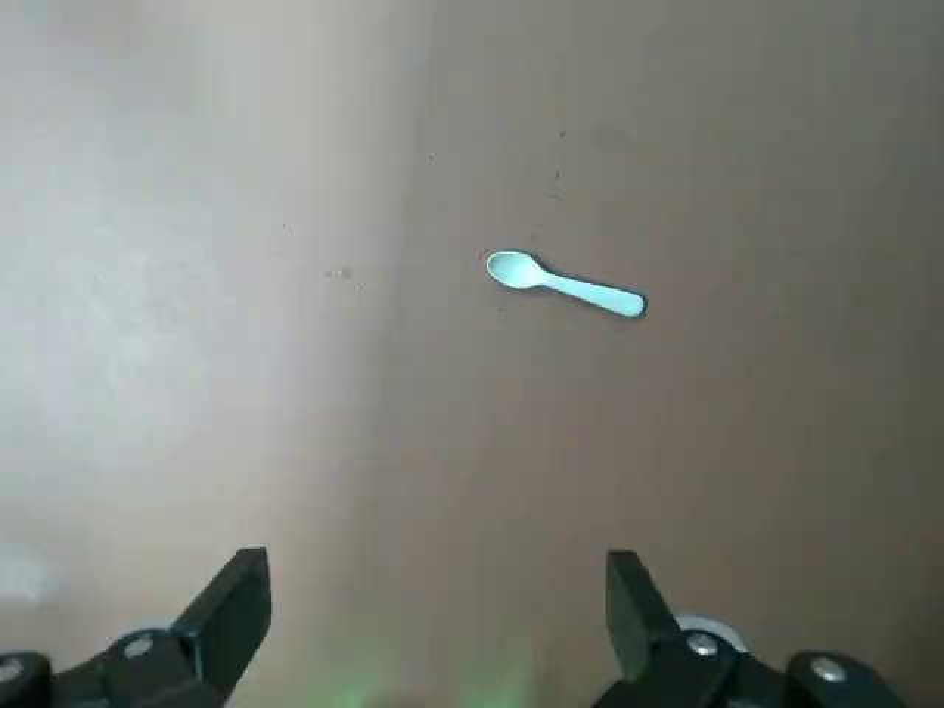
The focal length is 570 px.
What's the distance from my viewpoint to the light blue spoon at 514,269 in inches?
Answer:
21.5
